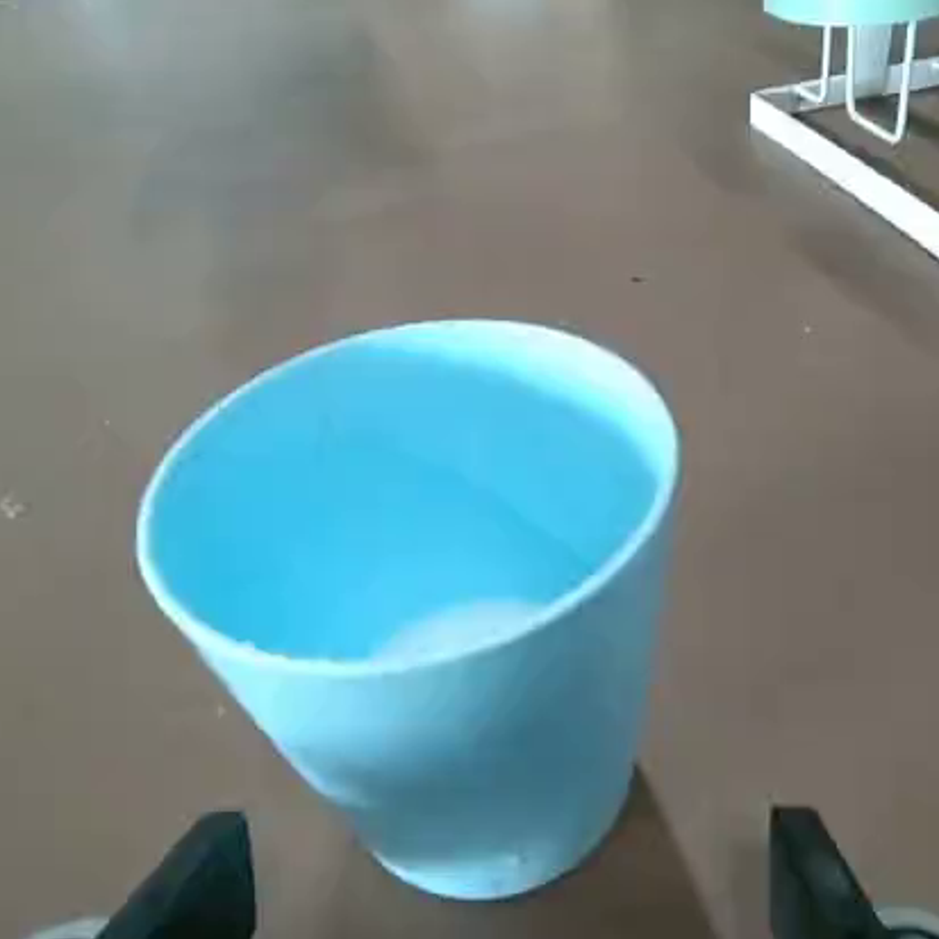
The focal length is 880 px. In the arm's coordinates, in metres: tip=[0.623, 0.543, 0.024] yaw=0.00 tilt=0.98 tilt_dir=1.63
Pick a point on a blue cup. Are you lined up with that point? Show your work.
Blue cup: pixel (496, 640)
Where the gripper would land if lowered vertically: (530, 863)
Gap right in the image ≈ 0.006 m, after correcting for the viewing angle (in raw pixels, the point is left of the landing spot)
Gap up in the image ≈ -0.015 m, after correcting for the viewing angle (in raw pixels, the point is above the landing spot)
Image right, in the arm's axes = (cos(yaw), sin(yaw)) = (cos(0.00), sin(0.00)) = (1.000, 0.000)
Image up, in the arm's axes = (-sin(yaw), cos(yaw)) = (0.000, 1.000)
Move = gap right × image right + gap up × image up = 0.006 × (1.000, 0.000) + (-0.015) × (0.000, 1.000) = (0.006, -0.015) m
Goal = tip + move = (0.623, 0.543) + (0.006, -0.015) = (0.629, 0.528) m
Length of the move = √(0.006² + (-0.015)²) = 0.016 m
Lined up (within 0.02 m)? 0.016 < 0.02, so yes
